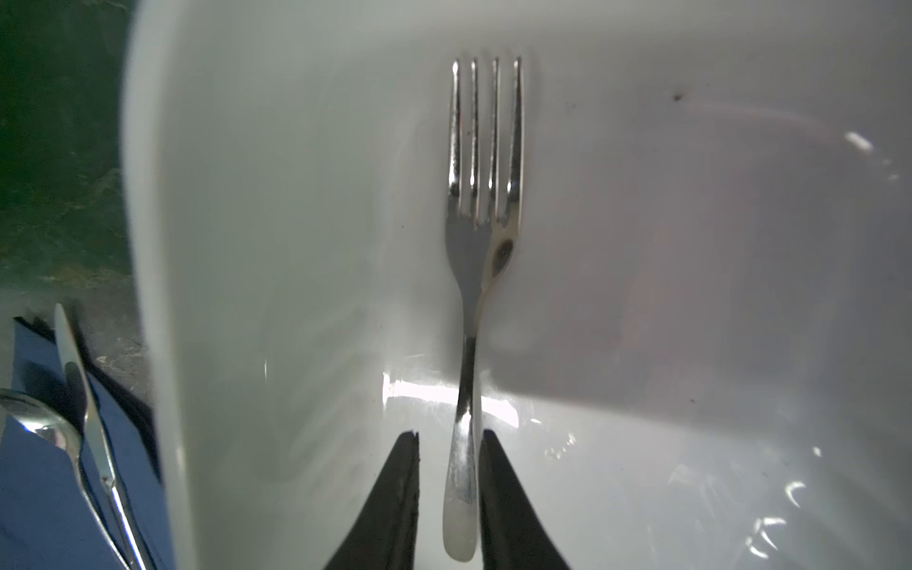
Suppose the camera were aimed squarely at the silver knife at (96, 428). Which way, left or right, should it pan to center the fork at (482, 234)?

right

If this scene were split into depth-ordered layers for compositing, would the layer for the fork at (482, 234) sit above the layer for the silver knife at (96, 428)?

yes

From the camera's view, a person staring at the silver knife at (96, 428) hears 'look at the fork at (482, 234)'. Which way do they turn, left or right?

right

